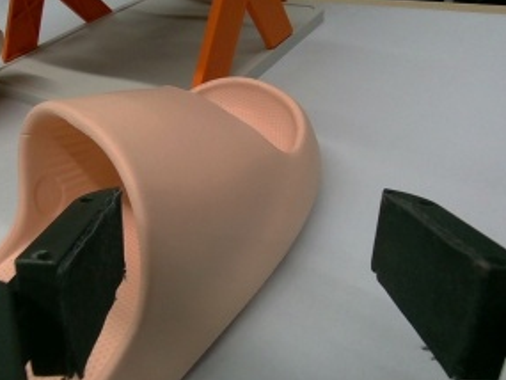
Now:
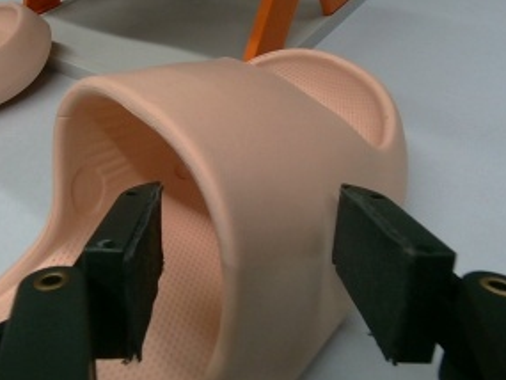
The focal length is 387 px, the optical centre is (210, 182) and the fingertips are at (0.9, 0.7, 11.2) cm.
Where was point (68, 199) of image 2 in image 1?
[31, 204]
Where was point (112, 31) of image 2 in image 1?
[82, 69]
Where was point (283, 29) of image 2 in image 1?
[226, 61]
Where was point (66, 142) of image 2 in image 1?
[28, 156]
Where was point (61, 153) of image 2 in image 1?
[24, 164]
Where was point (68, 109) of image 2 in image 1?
[29, 128]
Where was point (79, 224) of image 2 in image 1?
[40, 226]
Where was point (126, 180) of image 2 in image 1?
[83, 187]
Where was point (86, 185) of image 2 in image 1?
[47, 192]
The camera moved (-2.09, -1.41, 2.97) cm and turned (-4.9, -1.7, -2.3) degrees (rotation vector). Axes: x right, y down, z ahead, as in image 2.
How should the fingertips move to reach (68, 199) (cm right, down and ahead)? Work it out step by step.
Same point in image 1: (31, 204)
Lens distortion: small
Without the rotation = (31, 204) rotated by (4.9, 1.7, 2.3) degrees = (45, 164)
Disparity in y = 164 − 199 = -35 px
Pixels from centre = 164 − 182 = -18 px
Depth = (focal length × move down − pixels from centre × move ahead) ÷ disparity = (387 × (-1.41) − (-18) × 2.97) ÷ (-35) = (-545.67 − (-53.46)) ÷ (-35) = -492.21 ÷ (-35) = 14.1 cm
Right of the camera = (x − centre x) × depth ÷ focal length = (68 − 210) × 14.1 ÷ 387 = -5.2 cm
Down from the camera = (y − centre y) × depth ÷ focal length = (199 − 182) × 14.1 ÷ 387 = 0.6 cm
Offset = (right, down, depth) − fingertips = (-5.2, 0.6, 14.1) − (0.9, 0.7, 11.2) = (-6.1, -0.1, 2.9) cm
Would the fingertips close on that exact spot? no
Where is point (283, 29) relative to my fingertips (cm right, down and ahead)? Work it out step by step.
Same point in image 1: (226, 61)
Lens distortion: small
Without the rotation = (226, 61) rotated by (4.9, 1.7, 2.3) degrees = (244, 24)
Disparity in x = 244 − 283 = -39 px
Pixels from centre = 244 − 210 = 34 px
Depth = (focal length × move right − pixels from centre × move ahead) ÷ disparity = (387 × (-2.09) − 34 × 2.97) ÷ (-39) = (-808.83 − 100.98) ÷ (-39) = -909.81 ÷ (-39) = 23.3 cm
Right of the camera = (x − centre x) × depth ÷ focal length = (283 − 210) × 23.3 ÷ 387 = 4.4 cm
Down from the camera = (y − centre y) × depth ÷ focal length = (29 − 182) × 23.3 ÷ 387 = -9.2 cm
Offset = (right, down, depth) − fingertips = (4.4, -9.2, 23.3) − (0.9, 0.7, 11.2) = (3.5, -9.9, 12.1) cm
Would the fingertips close on that exact spot? no
